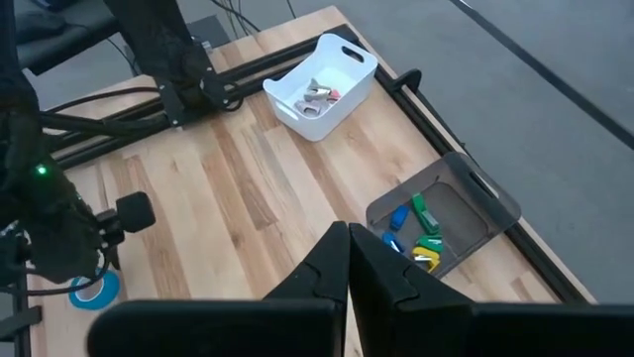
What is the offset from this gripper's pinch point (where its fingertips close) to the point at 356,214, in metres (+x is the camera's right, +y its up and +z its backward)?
(0.056, -0.041, -0.440)

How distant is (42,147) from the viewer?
1.090 ft

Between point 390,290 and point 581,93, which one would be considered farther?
point 581,93

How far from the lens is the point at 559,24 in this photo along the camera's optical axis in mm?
2013

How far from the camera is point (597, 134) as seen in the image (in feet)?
5.284

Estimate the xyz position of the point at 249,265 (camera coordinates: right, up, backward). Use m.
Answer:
(-0.109, -0.137, -0.516)

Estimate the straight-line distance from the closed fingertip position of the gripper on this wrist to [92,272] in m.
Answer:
0.389

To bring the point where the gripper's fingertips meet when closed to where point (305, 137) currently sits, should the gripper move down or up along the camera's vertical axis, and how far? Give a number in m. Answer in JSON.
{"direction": "up", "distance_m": 0.100}

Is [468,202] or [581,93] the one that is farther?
[581,93]

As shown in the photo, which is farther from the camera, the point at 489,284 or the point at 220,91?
the point at 220,91

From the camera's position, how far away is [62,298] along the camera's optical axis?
0.501 m

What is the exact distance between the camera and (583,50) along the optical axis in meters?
1.898

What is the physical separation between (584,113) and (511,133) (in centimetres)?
42.9

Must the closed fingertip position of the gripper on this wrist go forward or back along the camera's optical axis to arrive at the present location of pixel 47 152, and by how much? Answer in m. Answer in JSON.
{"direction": "forward", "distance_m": 0.235}

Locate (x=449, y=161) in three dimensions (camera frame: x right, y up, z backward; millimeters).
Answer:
(212, 30, -515)

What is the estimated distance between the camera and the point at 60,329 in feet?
1.573

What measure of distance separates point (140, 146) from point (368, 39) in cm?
175.1

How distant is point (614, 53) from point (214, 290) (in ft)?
8.268

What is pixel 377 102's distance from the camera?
666 millimetres

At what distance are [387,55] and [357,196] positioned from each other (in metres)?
1.636

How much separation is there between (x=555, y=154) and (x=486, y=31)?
0.932 m

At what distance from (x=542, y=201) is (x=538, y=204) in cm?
2.5

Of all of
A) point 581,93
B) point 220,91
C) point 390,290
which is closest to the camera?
point 390,290

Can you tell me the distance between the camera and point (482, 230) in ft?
1.723

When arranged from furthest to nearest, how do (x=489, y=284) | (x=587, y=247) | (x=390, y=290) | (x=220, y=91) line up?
1. (x=587, y=247)
2. (x=220, y=91)
3. (x=489, y=284)
4. (x=390, y=290)

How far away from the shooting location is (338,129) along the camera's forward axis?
25.05 inches

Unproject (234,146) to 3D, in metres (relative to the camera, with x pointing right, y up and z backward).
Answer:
(-0.161, 0.065, -0.628)
